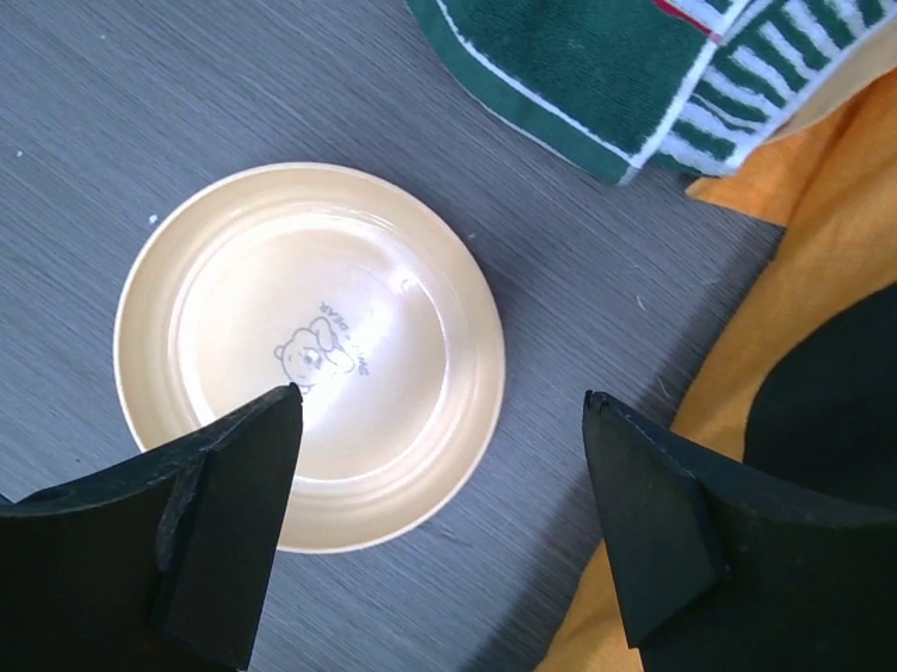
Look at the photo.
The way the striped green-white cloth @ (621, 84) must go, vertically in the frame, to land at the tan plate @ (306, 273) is down.
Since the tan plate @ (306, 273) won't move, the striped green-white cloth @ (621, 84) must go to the left in the image to meet it.
